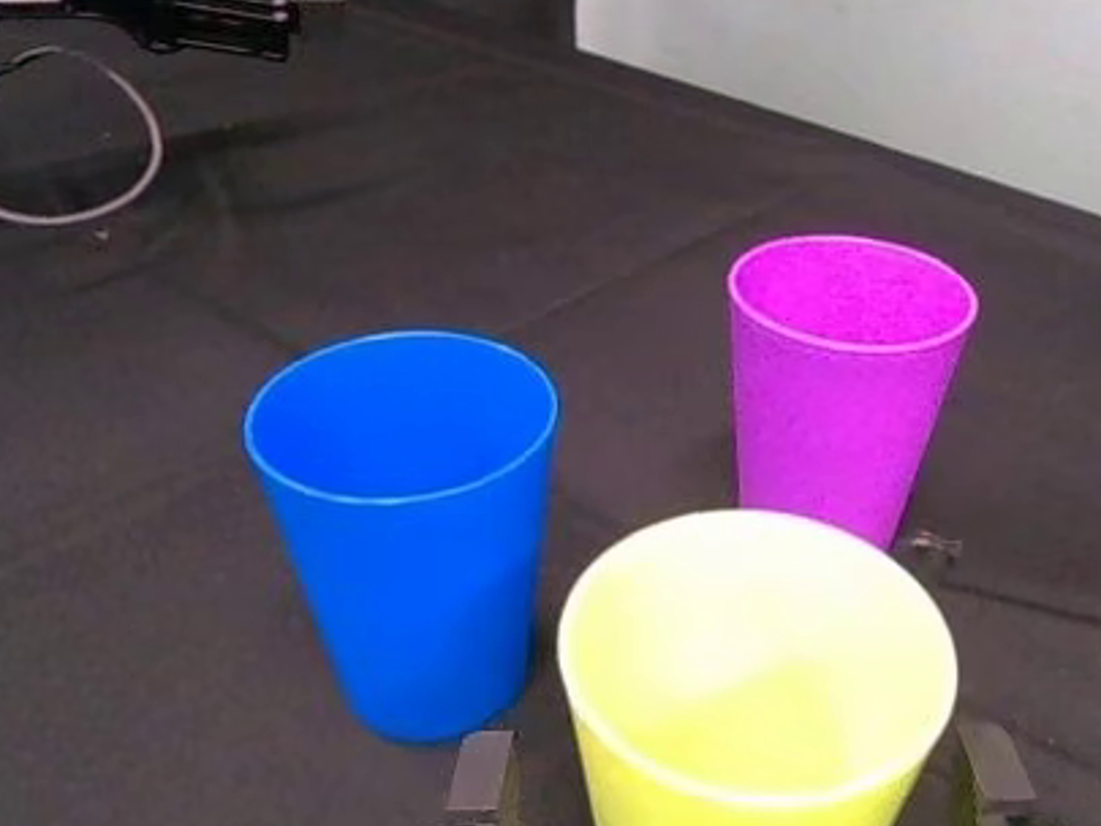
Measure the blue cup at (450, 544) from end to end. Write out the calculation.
True size ≈ 9.3 cm
Edges: (368, 337), (513, 701)
Apparent size = √((513 - 368)² + (701 - 337)²) = 392 px
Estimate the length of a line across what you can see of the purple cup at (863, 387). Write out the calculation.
True size ≈ 5.4 cm
Edges: (733, 349), (939, 410)
Apparent size = √((939 - 733)² + (410 - 349)²) = 215 px
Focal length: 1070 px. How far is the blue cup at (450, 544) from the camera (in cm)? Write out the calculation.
Distance from the camera = focal length × true size / apparent size = 1070 × 9.3 / 392 = 25.4 cm
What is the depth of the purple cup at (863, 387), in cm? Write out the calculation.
Distance from the camera = focal length × true size / apparent size = 1070 × 5.4 / 215 = 26.9 cm
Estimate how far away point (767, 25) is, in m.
0.92
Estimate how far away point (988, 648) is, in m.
0.28
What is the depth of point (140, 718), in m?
0.26
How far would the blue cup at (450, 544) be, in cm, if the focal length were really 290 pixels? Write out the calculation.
Distance from the camera = focal length × true size / apparent size = 290 × 9.3 / 392 = 6.9 cm
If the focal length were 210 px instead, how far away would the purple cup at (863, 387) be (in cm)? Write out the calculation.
Distance from the camera = focal length × true size / apparent size = 210 × 5.4 / 215 = 5.3 cm
